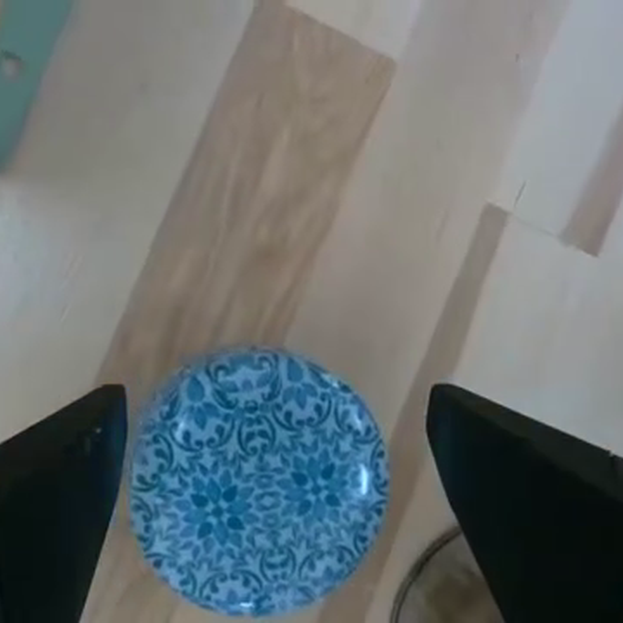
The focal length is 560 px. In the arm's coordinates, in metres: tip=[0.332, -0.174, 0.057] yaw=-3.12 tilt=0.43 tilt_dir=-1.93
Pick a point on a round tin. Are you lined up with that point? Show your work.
Round tin: pixel (260, 481)
Going straight down, the gripper lands at: (257, 402)
Gap right in the image ≈ 0.001 m
Gap up in the image ≈ -0.019 m
Image right, in the arm's axes = (cos(yaw), sin(yaw)) = (cos(-3.12), sin(-3.12)) = (-1.000, -0.022)
Image up, in the arm's axes = (-sin(yaw), cos(yaw)) = (0.022, -1.000)
Move = gap right · image right + gap up · image up = 0.001 · (-1.000, -0.022) + (-0.019) · (0.022, -1.000) = (-0.001, 0.019) m
Target = tip + move = (0.332, -0.174) + (-0.001, 0.019) = (0.331, -0.155) m
Length of the move = √((-0.001)² + 0.019²) = 0.019 m
Lined up (within 0.02 m)? 0.019 < 0.02, so yes
